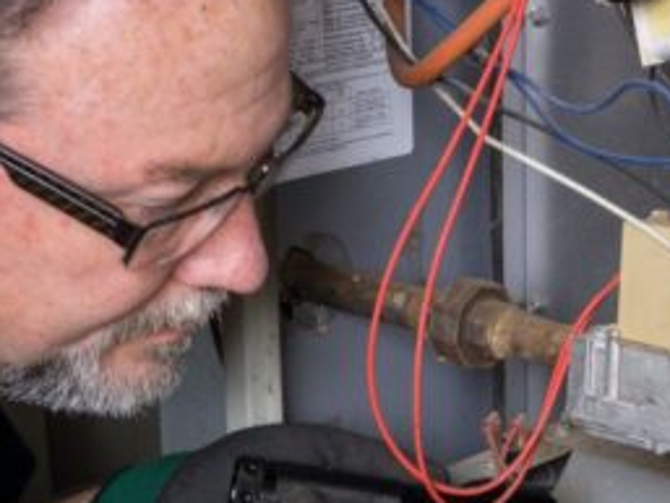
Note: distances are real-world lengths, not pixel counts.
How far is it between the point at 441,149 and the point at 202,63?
0.44 m

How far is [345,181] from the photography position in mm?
1328

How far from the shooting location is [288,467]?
1.20 metres

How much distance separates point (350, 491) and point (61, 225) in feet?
0.98

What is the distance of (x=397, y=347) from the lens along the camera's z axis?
140 cm

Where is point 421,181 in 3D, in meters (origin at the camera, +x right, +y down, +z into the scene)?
(0.06, -0.05, 1.36)

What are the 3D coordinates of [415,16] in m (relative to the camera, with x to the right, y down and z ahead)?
(0.06, -0.17, 1.32)

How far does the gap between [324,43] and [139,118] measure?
1.07ft

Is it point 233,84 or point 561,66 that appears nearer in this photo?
point 233,84

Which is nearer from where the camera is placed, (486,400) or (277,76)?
(277,76)

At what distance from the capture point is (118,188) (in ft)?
3.23

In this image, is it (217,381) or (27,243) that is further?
(217,381)

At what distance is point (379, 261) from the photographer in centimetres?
135

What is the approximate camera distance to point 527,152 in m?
1.35

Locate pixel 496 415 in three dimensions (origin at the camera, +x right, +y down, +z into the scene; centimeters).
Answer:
(12, 12, 132)

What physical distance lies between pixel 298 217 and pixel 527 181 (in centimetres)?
18

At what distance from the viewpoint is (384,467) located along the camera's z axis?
49.4 inches

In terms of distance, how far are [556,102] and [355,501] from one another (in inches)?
12.2

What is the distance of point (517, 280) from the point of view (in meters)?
1.40

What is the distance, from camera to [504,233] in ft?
4.57

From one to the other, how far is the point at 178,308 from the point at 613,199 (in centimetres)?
36
